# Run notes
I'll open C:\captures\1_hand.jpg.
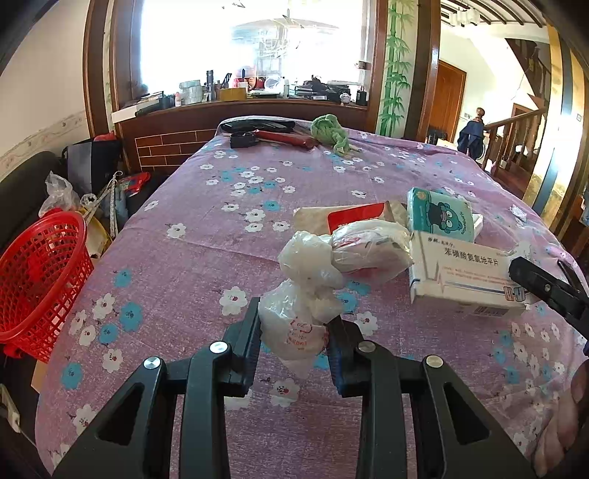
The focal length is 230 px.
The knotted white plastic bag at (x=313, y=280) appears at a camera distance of 9.2 cm.
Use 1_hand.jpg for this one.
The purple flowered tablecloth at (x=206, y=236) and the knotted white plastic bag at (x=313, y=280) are 16.5 cm apart.
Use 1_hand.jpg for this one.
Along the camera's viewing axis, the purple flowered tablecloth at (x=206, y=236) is 22.2 cm out.
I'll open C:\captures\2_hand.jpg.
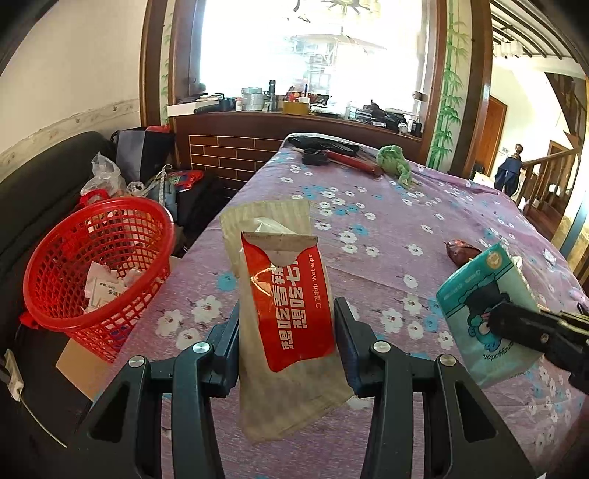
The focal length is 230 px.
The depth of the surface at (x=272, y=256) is 10.2 cm.
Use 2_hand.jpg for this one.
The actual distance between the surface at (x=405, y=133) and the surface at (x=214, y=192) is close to 86.7 cm.
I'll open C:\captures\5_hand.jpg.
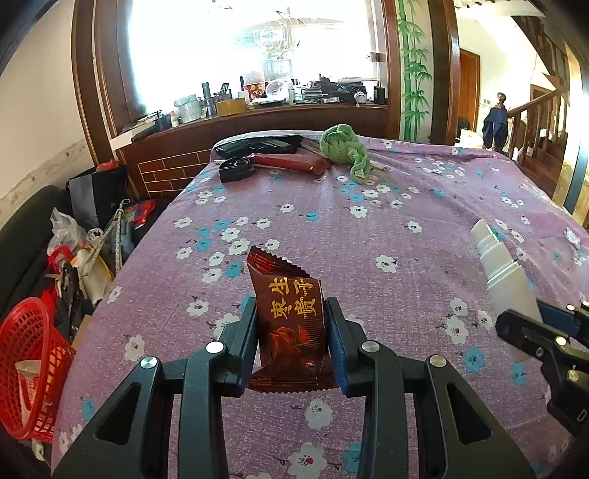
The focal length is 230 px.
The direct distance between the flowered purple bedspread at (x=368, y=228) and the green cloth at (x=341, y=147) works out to 20.4 cm.
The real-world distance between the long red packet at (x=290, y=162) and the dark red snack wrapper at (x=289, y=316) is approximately 32.6 cm.
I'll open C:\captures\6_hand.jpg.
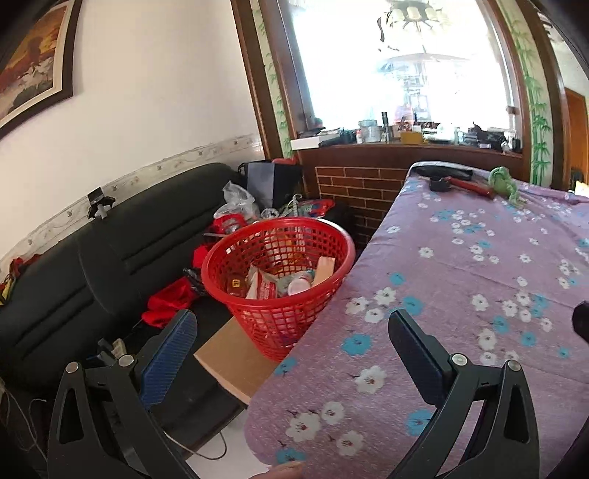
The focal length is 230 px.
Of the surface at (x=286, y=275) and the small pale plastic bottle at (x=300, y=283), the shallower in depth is the small pale plastic bottle at (x=300, y=283).
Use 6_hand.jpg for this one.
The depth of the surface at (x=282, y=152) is 142.9 cm.
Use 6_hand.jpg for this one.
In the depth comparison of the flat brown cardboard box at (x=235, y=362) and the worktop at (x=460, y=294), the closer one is the worktop.
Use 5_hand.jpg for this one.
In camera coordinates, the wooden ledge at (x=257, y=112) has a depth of 64.1 cm.
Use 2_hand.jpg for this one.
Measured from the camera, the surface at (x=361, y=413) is 11.7 cm away.
